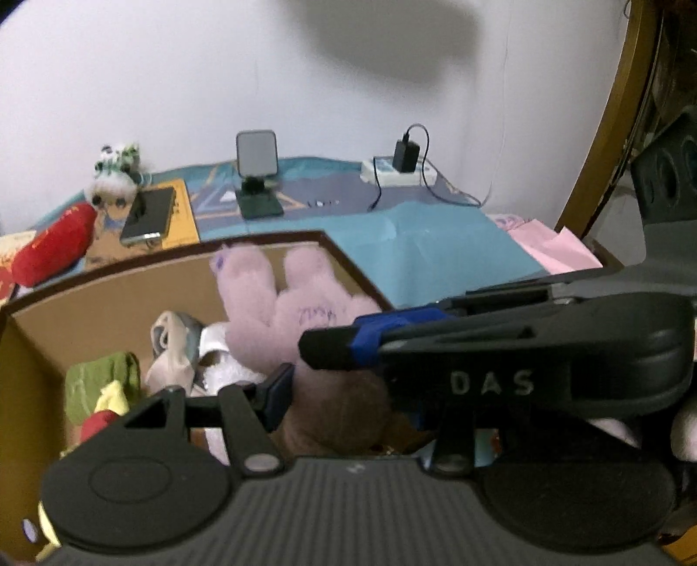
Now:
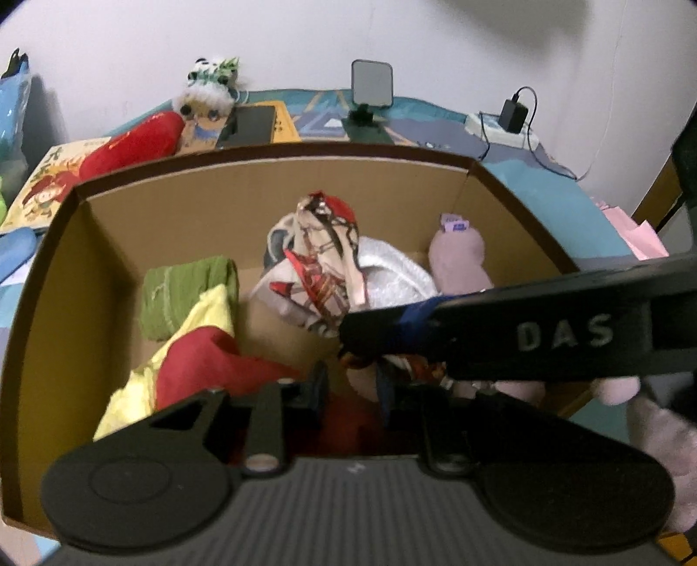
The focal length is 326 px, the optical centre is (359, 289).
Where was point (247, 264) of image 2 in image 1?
[145, 354]
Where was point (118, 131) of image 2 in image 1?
[42, 223]
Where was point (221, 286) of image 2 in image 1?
[116, 382]
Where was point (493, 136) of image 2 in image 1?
[387, 180]
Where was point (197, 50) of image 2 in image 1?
[103, 134]
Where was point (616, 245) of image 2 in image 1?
[525, 264]
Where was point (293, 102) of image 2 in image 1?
[193, 178]
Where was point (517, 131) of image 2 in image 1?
[412, 169]
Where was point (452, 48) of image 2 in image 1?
[339, 100]
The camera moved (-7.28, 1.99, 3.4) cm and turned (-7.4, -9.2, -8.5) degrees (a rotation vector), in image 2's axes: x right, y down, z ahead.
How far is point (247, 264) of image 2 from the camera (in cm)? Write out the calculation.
Same point in image 1: (145, 354)
Lens distortion: too large to triangulate
Estimated depth ≈ 26.0 cm
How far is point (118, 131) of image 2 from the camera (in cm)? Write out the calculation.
Same point in image 1: (42, 223)
Lens distortion: too large to triangulate
Estimated depth ≈ 41.6 cm
